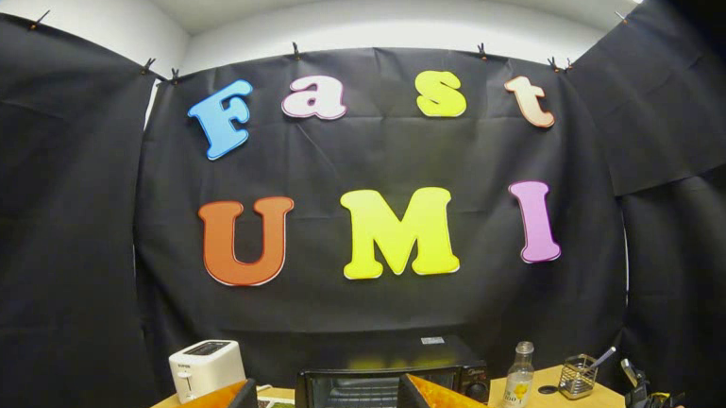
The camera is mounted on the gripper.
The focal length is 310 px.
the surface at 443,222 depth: 87.0 cm
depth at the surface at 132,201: 79.1 cm
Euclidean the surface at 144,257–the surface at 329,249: 60.0 cm
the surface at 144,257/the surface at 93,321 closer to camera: the surface at 93,321
